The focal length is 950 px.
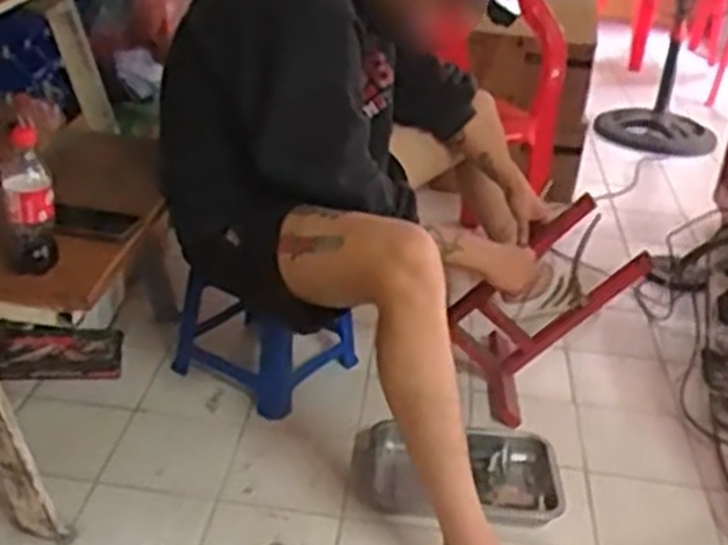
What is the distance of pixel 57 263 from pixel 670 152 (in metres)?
2.108

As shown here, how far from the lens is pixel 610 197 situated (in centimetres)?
253.6

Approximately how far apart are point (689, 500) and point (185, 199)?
0.933 metres

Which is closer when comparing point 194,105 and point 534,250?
point 194,105

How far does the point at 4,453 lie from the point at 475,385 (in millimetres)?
836

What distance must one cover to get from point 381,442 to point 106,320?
0.569 m

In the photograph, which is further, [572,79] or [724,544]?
[572,79]

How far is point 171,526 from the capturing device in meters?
1.376

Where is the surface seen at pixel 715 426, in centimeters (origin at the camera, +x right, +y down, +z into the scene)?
(62.4, 27.3, 170.2)

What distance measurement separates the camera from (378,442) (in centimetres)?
158.8

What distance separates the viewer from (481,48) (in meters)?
2.342

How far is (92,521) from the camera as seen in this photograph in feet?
4.495

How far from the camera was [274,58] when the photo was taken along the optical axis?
131.0 cm

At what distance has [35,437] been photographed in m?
1.490

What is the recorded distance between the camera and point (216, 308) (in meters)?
1.752

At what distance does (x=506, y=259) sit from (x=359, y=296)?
0.301 m

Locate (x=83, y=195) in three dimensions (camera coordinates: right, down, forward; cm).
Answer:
(-42.2, -11.5, 141.8)

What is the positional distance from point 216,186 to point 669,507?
0.868m

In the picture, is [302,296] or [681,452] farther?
[681,452]

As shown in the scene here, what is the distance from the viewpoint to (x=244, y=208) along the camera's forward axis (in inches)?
55.13

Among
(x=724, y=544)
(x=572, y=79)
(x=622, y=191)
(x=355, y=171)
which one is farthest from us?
(x=622, y=191)

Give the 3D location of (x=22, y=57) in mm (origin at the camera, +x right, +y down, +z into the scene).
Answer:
(-728, -458, 2000)

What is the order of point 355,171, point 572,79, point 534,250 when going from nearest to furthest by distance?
point 355,171
point 534,250
point 572,79
